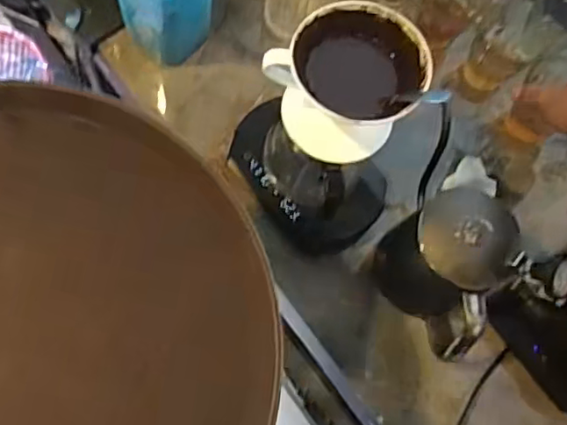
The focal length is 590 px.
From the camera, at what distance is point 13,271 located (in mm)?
374

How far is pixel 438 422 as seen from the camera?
0.605 meters

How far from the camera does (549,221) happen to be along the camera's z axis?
698mm

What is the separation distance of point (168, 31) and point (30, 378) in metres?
0.397

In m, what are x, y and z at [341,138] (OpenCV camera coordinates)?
(0.053, -0.069, 0.549)

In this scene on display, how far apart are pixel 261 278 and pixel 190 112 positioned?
1.160ft

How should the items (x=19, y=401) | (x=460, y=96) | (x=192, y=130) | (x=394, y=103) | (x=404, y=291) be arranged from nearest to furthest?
(x=19, y=401) → (x=394, y=103) → (x=404, y=291) → (x=192, y=130) → (x=460, y=96)

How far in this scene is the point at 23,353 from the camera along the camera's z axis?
1.214 ft

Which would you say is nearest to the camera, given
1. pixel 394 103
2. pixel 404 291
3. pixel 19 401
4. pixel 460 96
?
pixel 19 401

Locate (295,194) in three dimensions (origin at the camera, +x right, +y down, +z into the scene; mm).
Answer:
(12, -20, 632)

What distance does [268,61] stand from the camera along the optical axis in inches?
19.06

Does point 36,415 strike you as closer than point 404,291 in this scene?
Yes

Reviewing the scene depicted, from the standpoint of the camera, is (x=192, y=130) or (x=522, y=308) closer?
(x=522, y=308)

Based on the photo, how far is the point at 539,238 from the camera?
68.4cm

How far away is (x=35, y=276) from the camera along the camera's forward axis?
37.8 centimetres

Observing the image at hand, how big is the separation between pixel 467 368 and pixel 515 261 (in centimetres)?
15.8

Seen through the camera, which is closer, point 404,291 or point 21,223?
point 21,223

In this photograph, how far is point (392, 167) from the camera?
27.36 inches

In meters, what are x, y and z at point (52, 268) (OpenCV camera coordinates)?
(-0.154, 0.037, 0.381)

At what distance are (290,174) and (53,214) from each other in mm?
299

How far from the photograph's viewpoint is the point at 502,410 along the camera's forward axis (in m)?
0.616

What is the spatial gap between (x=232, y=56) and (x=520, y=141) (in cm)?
35.1

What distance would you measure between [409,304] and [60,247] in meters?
0.354
